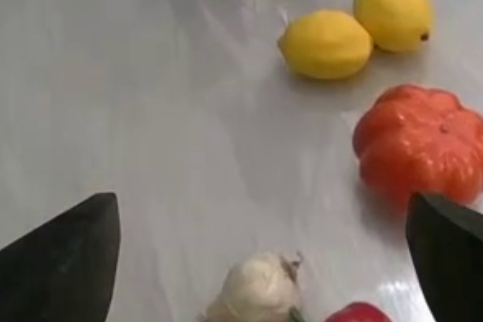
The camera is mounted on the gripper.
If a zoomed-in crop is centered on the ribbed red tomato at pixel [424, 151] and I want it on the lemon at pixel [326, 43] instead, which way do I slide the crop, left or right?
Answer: left
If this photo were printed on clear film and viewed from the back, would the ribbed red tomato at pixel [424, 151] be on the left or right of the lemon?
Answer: left
